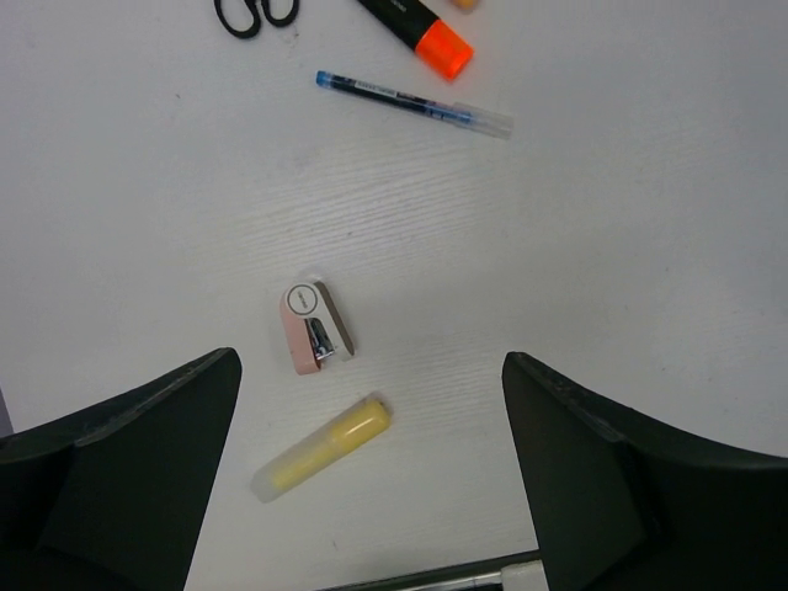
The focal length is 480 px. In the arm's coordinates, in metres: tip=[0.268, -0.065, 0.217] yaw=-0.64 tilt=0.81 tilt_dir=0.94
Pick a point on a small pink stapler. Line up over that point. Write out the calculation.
Small pink stapler: at (315, 333)
Spot straight below the gripper: (384, 305)
Error right in the picture ≈ -0.048 m
Error up in the picture ≈ -0.018 m
Picture right, in the arm's axes = (cos(yaw), sin(yaw)) = (cos(-0.64), sin(-0.64)) = (0.802, -0.597)
Picture up, in the arm's axes = (-sin(yaw), cos(yaw)) = (0.597, 0.802)
Move = error right × picture right + error up × picture up = -0.048 × (0.802, -0.597) + (-0.018) × (0.597, 0.802) = (-0.049, 0.014) m
Target = tip + move = (0.268, -0.065) + (-0.049, 0.014) = (0.219, -0.051) m
Distance to move = √((-0.049)² + 0.014²) = 0.051 m
Lined up before the move (within 0.02 m)? 0.051 ≥ 0.02, so no
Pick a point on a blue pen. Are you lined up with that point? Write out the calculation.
Blue pen: at (458, 113)
Spot straight below the gripper: (384, 305)
Error right in the picture ≈ 0.051 m
Error up in the picture ≈ 0.135 m
Picture right, in the arm's axes = (cos(yaw), sin(yaw)) = (cos(-0.64), sin(-0.64)) = (0.802, -0.597)
Picture up, in the arm's axes = (-sin(yaw), cos(yaw)) = (0.597, 0.802)
Move = error right × picture right + error up × picture up = 0.051 × (0.802, -0.597) + 0.135 × (0.597, 0.802) = (0.121, 0.078) m
Target = tip + move = (0.268, -0.065) + (0.121, 0.078) = (0.389, 0.013) m
Distance to move = √(0.121² + 0.078²) = 0.144 m
Lined up (within 0.02 m)? 0.144 ≥ 0.02, so no
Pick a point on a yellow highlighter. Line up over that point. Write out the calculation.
Yellow highlighter: at (367, 418)
Spot straight below the gripper: (384, 305)
Error right in the picture ≈ -0.011 m
Error up in the picture ≈ -0.081 m
Picture right, in the arm's axes = (cos(yaw), sin(yaw)) = (cos(-0.64), sin(-0.64)) = (0.802, -0.597)
Picture up, in the arm's axes = (-sin(yaw), cos(yaw)) = (0.597, 0.802)
Move = error right × picture right + error up × picture up = -0.011 × (0.802, -0.597) + (-0.081) × (0.597, 0.802) = (-0.057, -0.058) m
Target = tip + move = (0.268, -0.065) + (-0.057, -0.058) = (0.211, -0.123) m
Distance to move = √((-0.057)² + (-0.058)²) = 0.081 m
Lined up before the move (within 0.02 m)? 0.081 ≥ 0.02, so no
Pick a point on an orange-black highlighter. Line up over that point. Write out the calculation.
Orange-black highlighter: at (411, 21)
Spot straight below the gripper: (384, 305)
Error right in the picture ≈ 0.018 m
Error up in the picture ≈ 0.193 m
Picture right, in the arm's axes = (cos(yaw), sin(yaw)) = (cos(-0.64), sin(-0.64)) = (0.802, -0.597)
Picture up, in the arm's axes = (-sin(yaw), cos(yaw)) = (0.597, 0.802)
Move = error right × picture right + error up × picture up = 0.018 × (0.802, -0.597) + 0.193 × (0.597, 0.802) = (0.130, 0.144) m
Target = tip + move = (0.268, -0.065) + (0.130, 0.144) = (0.398, 0.079) m
Distance to move = √(0.130² + 0.144²) = 0.194 m
Lined up before the move (within 0.02 m)? 0.194 ≥ 0.02, so no
